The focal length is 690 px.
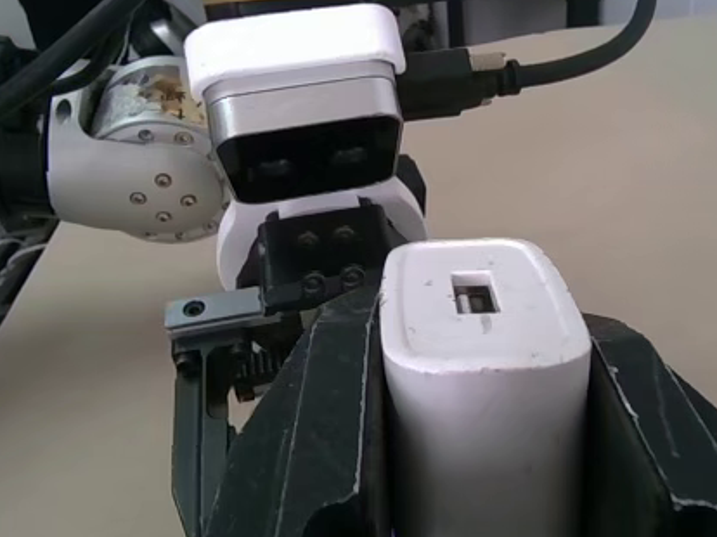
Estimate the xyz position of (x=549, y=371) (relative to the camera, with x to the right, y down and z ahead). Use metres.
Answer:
(0.019, 0.010, 0.069)

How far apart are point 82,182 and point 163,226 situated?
34 millimetres

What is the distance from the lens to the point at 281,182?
17.9cm

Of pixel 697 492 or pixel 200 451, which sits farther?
pixel 200 451

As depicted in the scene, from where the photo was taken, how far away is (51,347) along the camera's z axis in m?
0.33

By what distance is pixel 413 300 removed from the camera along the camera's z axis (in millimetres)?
79

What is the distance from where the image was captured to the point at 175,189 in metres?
0.27

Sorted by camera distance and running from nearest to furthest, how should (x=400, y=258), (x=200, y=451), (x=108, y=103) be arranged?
(x=400, y=258), (x=200, y=451), (x=108, y=103)

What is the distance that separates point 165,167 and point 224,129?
0.410 ft

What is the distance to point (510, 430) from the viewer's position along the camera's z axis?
7.0cm

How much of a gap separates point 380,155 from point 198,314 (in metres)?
0.06

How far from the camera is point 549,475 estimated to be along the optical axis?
0.238 ft

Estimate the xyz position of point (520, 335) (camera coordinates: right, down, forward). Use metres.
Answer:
(0.017, 0.007, 0.072)

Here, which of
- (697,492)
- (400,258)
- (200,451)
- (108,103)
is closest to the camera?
(697,492)

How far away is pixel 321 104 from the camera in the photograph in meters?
0.15

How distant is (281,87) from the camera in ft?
0.48

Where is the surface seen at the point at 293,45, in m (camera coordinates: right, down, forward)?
(-0.014, -0.047, 0.144)

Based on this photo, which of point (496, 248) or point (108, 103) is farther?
point (108, 103)

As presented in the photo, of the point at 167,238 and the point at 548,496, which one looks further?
the point at 167,238

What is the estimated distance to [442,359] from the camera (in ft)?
0.23

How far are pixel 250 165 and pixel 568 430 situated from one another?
0.367 feet

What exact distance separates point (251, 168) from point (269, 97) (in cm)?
2.5
